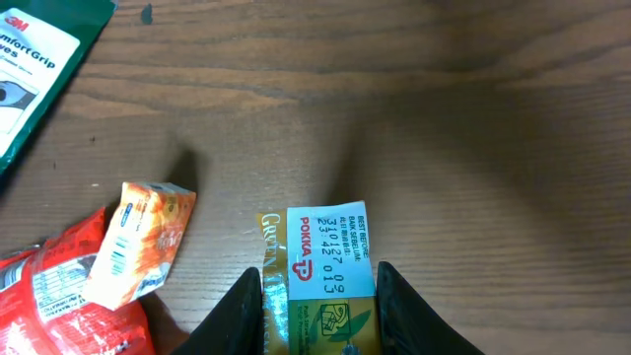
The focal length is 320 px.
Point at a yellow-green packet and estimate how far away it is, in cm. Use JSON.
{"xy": [318, 282], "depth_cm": 8.6}
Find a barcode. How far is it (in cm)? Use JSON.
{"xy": [119, 254], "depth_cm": 18.3}
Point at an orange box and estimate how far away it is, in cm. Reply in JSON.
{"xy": [150, 220], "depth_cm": 18.5}
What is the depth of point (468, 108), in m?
0.222
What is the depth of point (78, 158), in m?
0.245
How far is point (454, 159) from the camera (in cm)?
22.1
